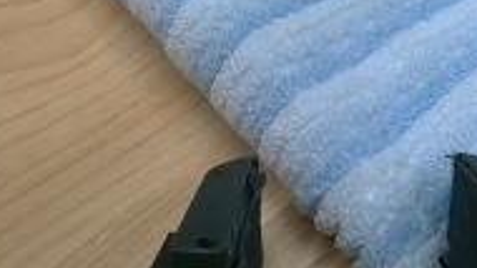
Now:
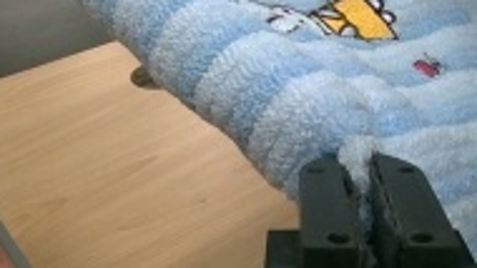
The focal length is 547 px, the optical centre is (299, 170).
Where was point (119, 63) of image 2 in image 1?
out of view
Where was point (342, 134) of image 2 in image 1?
moved
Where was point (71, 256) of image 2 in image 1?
out of view
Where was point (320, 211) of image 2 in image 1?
on the gripper
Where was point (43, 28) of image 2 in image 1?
out of view
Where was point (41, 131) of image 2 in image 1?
out of view
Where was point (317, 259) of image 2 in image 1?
on the gripper
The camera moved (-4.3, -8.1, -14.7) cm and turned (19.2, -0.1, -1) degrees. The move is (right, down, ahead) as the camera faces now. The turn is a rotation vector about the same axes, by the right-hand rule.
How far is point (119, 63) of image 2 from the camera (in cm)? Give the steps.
Same point in image 1: out of view, so can't triangulate
Depth ~ 51.6 cm
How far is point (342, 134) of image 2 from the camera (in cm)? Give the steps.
Same point in image 1: it moved, so can't triangulate
Depth ~ 11.4 cm
